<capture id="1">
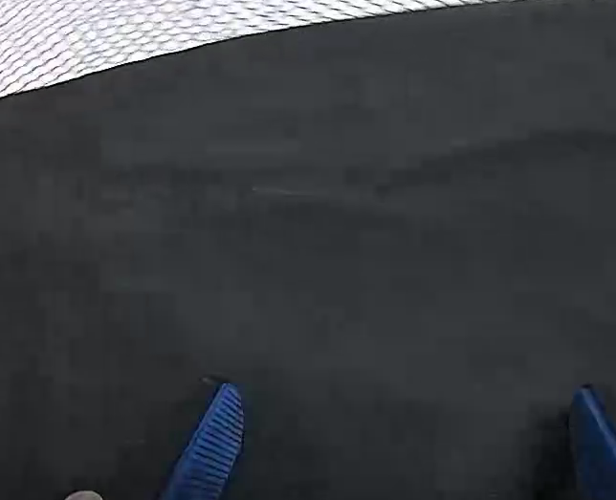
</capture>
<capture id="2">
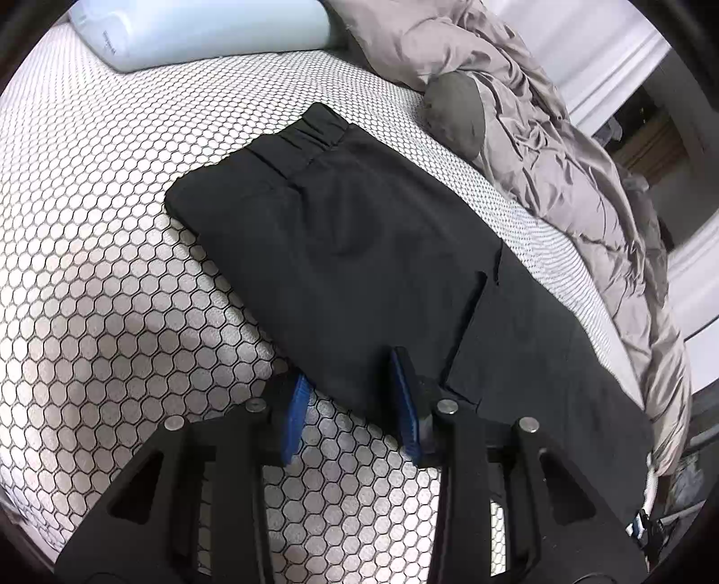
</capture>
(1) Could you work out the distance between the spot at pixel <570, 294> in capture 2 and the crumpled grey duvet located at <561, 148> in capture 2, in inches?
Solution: 18.0
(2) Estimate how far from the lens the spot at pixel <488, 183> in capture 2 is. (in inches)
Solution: 18.1
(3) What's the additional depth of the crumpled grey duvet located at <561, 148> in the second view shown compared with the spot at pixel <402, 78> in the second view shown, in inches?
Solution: 3.2
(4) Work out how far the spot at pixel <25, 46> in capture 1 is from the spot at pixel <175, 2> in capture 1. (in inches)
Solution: 4.5
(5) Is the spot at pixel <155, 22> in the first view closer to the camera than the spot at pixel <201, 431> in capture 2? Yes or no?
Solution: no
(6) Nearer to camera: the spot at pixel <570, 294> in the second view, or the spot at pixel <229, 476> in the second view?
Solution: spot at pixel <229, 476> in the second view
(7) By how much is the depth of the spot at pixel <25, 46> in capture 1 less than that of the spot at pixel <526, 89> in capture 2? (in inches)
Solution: 5.0
